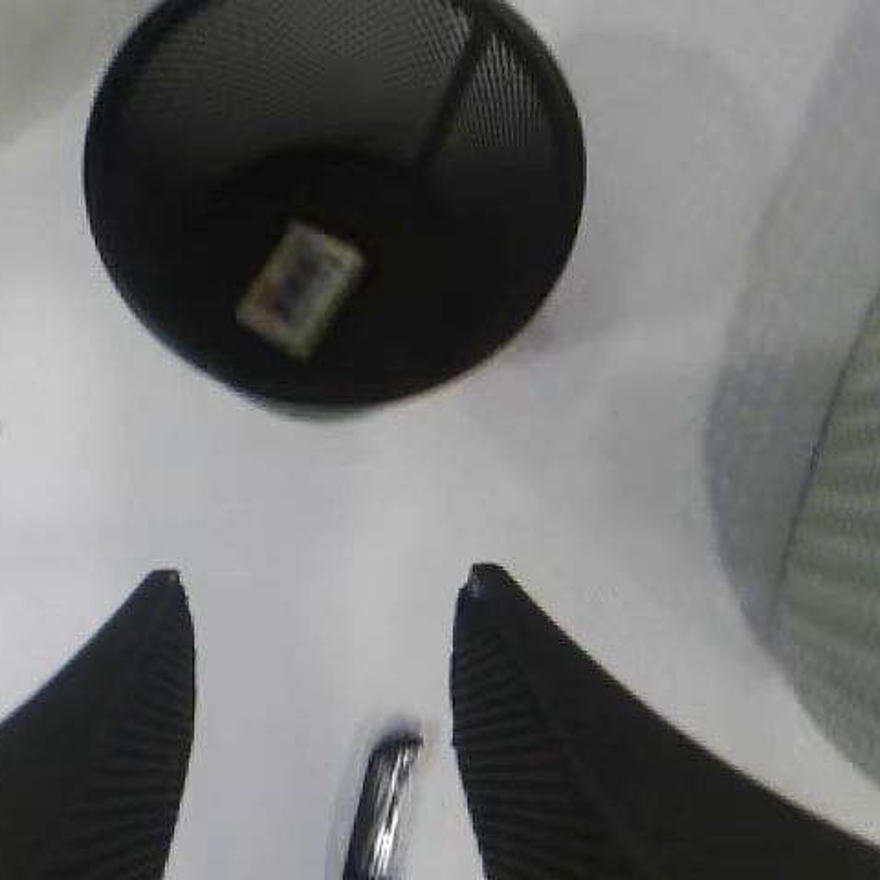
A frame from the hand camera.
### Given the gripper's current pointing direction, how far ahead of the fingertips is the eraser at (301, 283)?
approximately 13.3 centimeters

